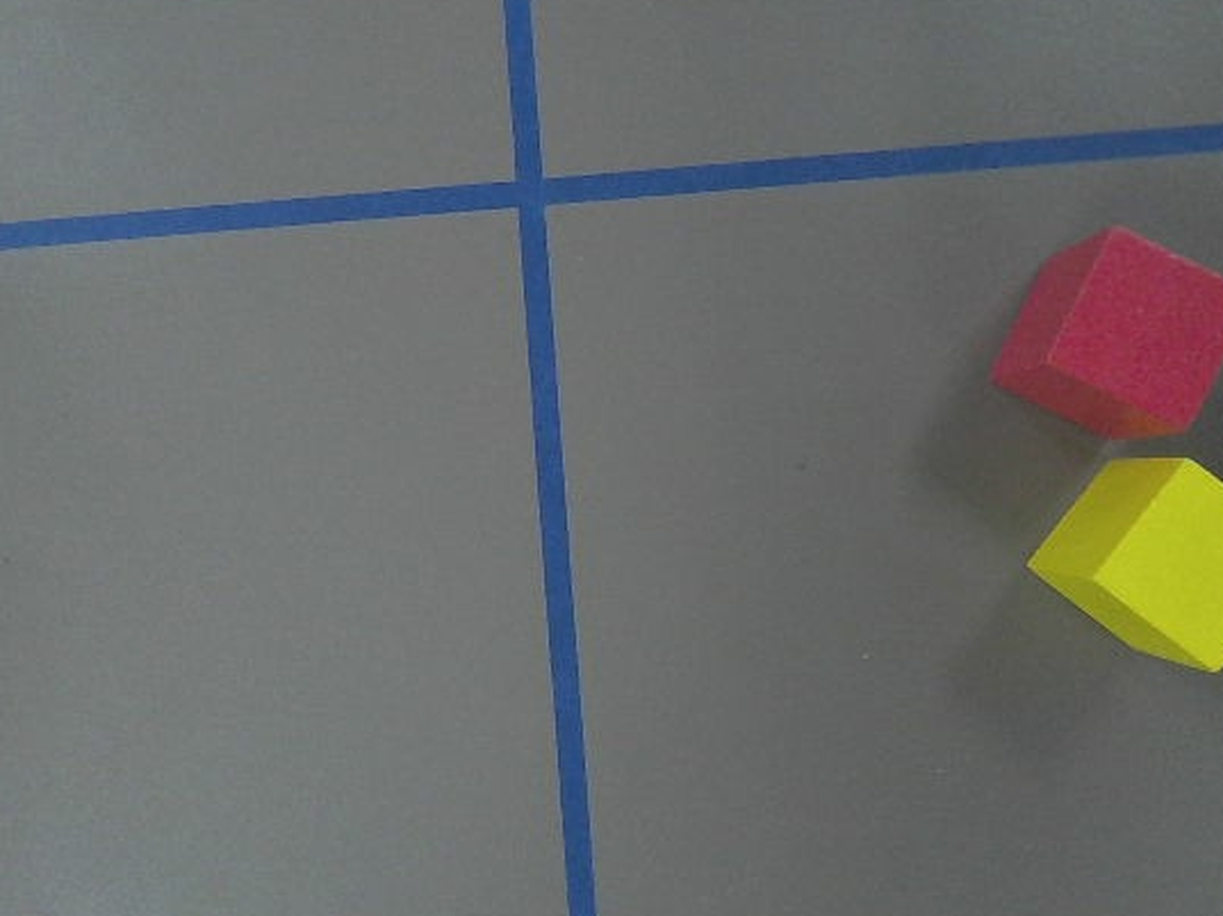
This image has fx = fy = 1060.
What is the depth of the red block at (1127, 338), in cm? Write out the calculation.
Actual size ≈ 6.3 cm
Edges: (1032, 292), (1212, 379)
Size in pixels = √((1212 - 1032)² + (379 - 292)²) = 200 px
Distance = focal length · actual size / size in pixels = 1060 · 6.3 / 200 = 33.4 cm
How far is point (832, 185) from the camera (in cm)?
38.6
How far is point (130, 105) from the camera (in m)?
0.40
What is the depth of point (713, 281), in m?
0.39
